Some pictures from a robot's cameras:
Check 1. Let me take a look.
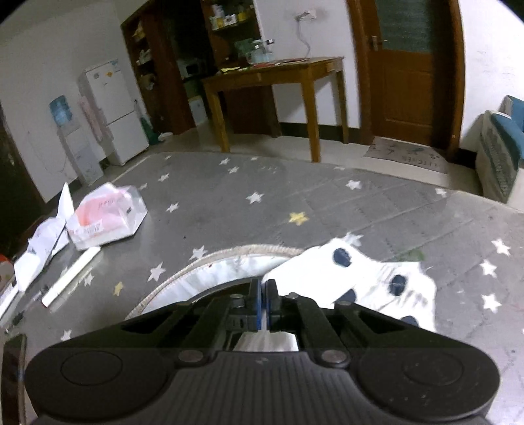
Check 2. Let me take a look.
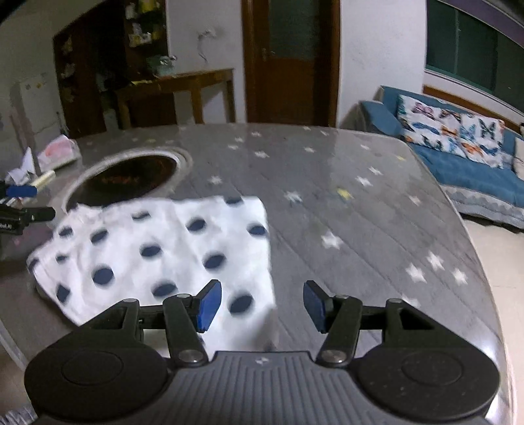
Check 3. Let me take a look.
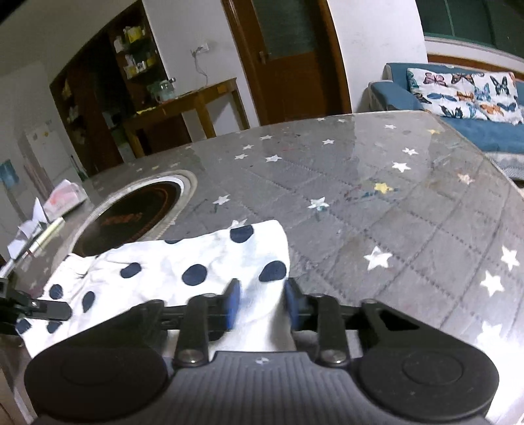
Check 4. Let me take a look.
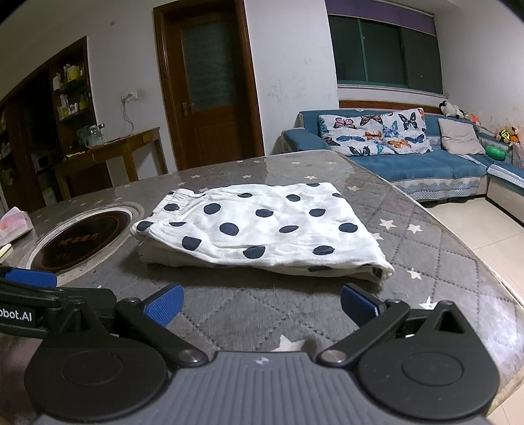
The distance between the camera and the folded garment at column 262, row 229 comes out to 0.26 m.
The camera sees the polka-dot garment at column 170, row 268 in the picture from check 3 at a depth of 0.17 m.
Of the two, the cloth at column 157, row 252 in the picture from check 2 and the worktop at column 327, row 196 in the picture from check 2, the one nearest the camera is the cloth.
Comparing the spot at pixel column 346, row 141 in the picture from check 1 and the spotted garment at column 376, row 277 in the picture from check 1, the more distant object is the spot at pixel column 346, row 141 in the picture from check 1.
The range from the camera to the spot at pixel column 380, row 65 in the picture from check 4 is 2.35 m.
